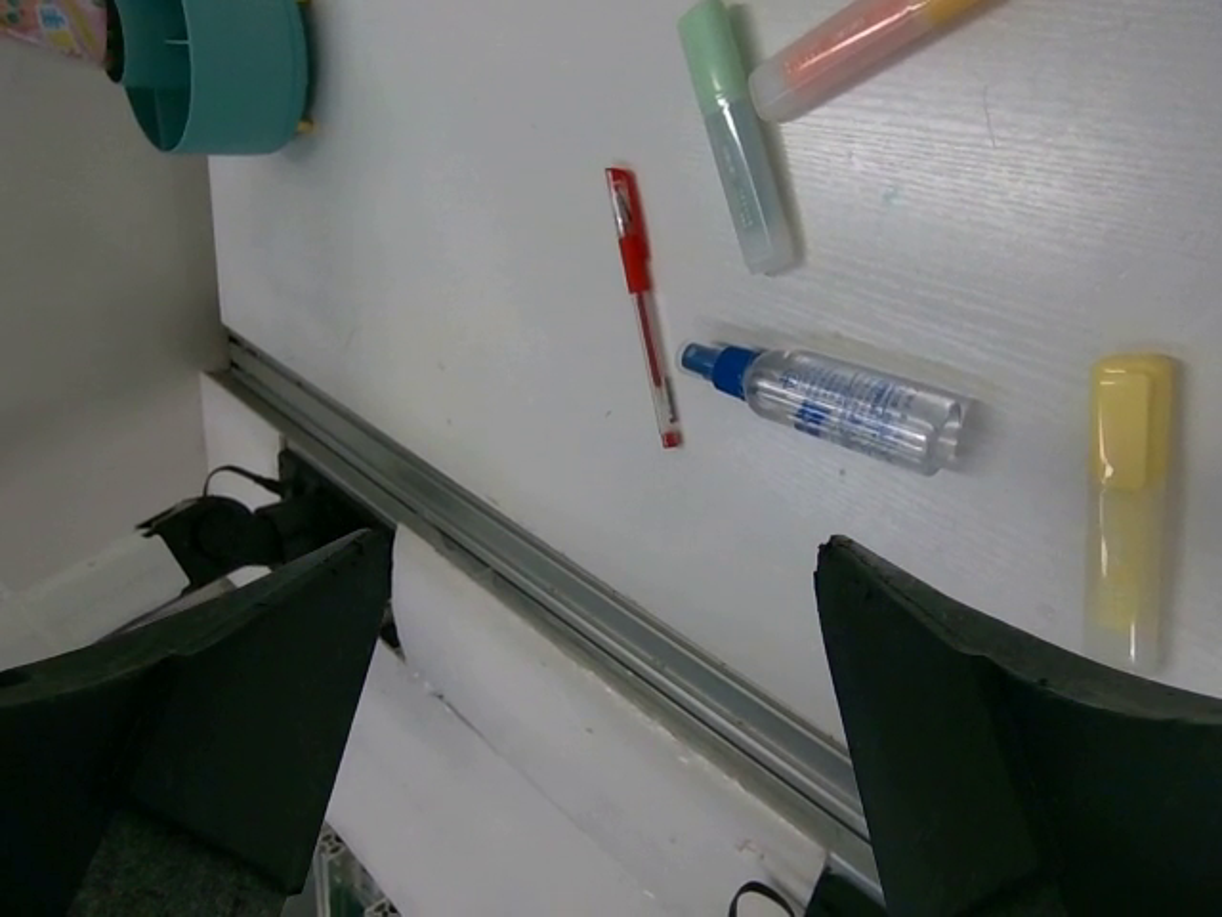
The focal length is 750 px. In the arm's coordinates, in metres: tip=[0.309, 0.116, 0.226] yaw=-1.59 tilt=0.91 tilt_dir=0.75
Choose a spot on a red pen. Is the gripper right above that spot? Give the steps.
Red pen: at (621, 182)
Going straight down, the gripper lands at: (959, 403)
Error right in the image ≈ -0.179 m
Error up in the image ≈ 0.091 m
Image right, in the arm's axes = (cos(yaw), sin(yaw)) = (cos(-1.59), sin(-1.59)) = (-0.019, -1.000)
Image up, in the arm's axes = (-sin(yaw), cos(yaw)) = (1.000, -0.019)
Move = error right * image right + error up * image up = -0.179 * (-0.019, -1.000) + 0.091 * (1.000, -0.019) = (0.094, 0.177) m
New position = tip + move = (0.309, 0.116) + (0.094, 0.177) = (0.403, 0.293) m
Distance to move = sqrt(0.094^2 + 0.177^2) = 0.200 m
Lined up (within 0.02 m)? 0.200 >= 0.02, so no
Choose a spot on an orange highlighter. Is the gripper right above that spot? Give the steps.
Orange highlighter: at (799, 77)
Going straight down, the gripper lands at: (959, 403)
Error right in the image ≈ -0.075 m
Error up in the image ≈ 0.126 m
Image right, in the arm's axes = (cos(yaw), sin(yaw)) = (cos(-1.59), sin(-1.59)) = (-0.019, -1.000)
Image up, in the arm's axes = (-sin(yaw), cos(yaw)) = (1.000, -0.019)
Move = error right * image right + error up * image up = -0.075 * (-0.019, -1.000) + 0.126 * (1.000, -0.019) = (0.127, 0.073) m
New position = tip + move = (0.309, 0.116) + (0.127, 0.073) = (0.436, 0.189) m
Distance to move = sqrt(0.127^2 + 0.073^2) = 0.146 m
Lined up (within 0.02 m)? 0.146 >= 0.02, so no
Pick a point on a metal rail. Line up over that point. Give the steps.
Metal rail: at (753, 736)
Going straight down, the gripper lands at: (959, 403)
Error right in the image ≈ -0.093 m
Error up in the image ≈ -0.204 m
Image right, in the arm's axes = (cos(yaw), sin(yaw)) = (cos(-1.59), sin(-1.59)) = (-0.019, -1.000)
Image up, in the arm's axes = (-sin(yaw), cos(yaw)) = (1.000, -0.019)
Move = error right * image right + error up * image up = -0.093 * (-0.019, -1.000) + (-0.204) * (1.000, -0.019) = (-0.202, 0.097) m
New position = tip + move = (0.309, 0.116) + (-0.202, 0.097) = (0.107, 0.213) m
Distance to move = sqrt((-0.202)^2 + 0.097^2) = 0.224 m
Lined up already (within 0.02 m)? 0.224 >= 0.02, so no
